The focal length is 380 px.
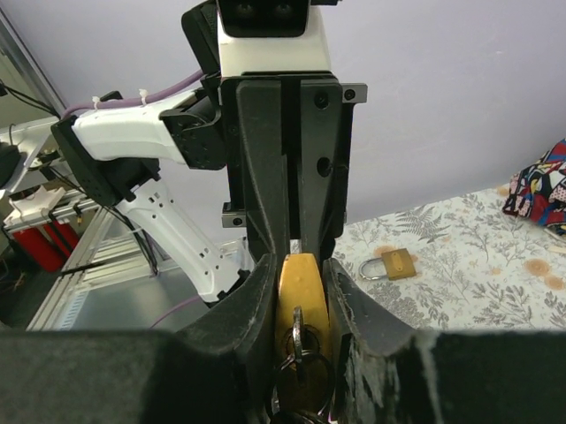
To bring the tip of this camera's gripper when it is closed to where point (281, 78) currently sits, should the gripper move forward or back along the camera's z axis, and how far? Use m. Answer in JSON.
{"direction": "forward", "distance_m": 0.045}

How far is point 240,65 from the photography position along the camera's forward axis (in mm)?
202

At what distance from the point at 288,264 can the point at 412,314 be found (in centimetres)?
57.6

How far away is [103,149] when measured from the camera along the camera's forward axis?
45.2 cm

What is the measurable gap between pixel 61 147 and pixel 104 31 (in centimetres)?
29.6

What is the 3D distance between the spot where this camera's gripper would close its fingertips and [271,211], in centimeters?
4.4

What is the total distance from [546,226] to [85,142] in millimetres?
761

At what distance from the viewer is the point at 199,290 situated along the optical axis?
582 millimetres

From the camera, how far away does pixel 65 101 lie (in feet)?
2.38

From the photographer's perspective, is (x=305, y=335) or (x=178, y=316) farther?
(x=178, y=316)

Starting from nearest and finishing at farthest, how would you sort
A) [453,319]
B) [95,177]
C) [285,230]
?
[285,230]
[95,177]
[453,319]

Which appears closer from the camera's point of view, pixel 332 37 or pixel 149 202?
pixel 149 202

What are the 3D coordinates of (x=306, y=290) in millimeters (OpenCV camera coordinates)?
(7, 22, 107)

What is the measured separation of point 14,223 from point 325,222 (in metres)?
1.44

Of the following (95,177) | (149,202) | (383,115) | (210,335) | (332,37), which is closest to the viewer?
(210,335)

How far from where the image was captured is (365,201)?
0.89m

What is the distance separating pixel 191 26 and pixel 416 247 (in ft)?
1.99

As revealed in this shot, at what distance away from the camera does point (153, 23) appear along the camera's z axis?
2.149 feet

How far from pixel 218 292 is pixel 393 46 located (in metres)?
0.53

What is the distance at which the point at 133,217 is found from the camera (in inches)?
20.88

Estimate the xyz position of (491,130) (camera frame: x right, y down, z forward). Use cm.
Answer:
(44.8, -17.6, 79.5)

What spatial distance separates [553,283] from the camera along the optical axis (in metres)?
0.59

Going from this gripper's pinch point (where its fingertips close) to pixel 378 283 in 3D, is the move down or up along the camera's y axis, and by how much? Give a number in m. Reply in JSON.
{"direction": "down", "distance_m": 0.112}

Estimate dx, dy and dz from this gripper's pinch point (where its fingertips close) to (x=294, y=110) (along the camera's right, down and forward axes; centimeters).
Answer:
(-0.2, -7.1, 4.5)

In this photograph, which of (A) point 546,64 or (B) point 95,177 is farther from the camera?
(A) point 546,64

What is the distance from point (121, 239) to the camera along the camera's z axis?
3.576ft

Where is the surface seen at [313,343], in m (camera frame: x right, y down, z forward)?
(0.008, 0.035, 0.100)
